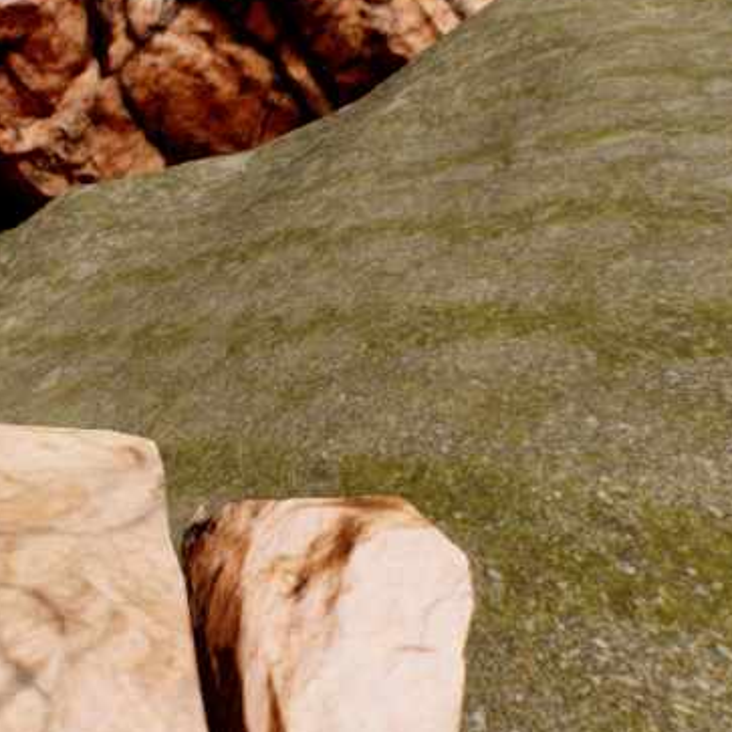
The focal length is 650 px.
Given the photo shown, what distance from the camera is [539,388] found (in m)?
7.34

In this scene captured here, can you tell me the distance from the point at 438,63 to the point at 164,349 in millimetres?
13922

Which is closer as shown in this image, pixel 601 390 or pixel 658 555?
pixel 658 555

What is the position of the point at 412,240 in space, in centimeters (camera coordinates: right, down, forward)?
(79, -232, 1181)

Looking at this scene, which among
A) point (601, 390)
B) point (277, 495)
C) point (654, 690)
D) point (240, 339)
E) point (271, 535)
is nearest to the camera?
point (654, 690)

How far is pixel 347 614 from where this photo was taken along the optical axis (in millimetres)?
5323

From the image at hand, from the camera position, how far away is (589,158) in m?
12.0

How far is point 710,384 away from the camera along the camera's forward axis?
262 inches

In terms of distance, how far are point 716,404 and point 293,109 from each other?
22071 mm

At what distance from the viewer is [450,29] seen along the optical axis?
80.8 ft

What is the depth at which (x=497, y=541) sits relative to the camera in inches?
227

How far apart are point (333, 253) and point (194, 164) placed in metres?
15.3

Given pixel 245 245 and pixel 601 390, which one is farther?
pixel 245 245

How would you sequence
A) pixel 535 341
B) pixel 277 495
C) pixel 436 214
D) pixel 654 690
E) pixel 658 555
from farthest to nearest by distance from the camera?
pixel 436 214 > pixel 535 341 > pixel 277 495 > pixel 658 555 > pixel 654 690

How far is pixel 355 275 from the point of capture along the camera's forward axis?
448 inches

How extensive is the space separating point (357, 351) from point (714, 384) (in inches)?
167

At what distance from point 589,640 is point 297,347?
6.16 m

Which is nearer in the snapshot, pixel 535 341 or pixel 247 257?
pixel 535 341

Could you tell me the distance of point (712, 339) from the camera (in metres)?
7.17

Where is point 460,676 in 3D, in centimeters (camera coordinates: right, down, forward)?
(61, 213, 494)

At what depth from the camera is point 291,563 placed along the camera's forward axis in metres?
5.72

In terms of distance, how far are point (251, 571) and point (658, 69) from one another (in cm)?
1418

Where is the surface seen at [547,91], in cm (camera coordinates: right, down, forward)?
(429, -667, 1567)
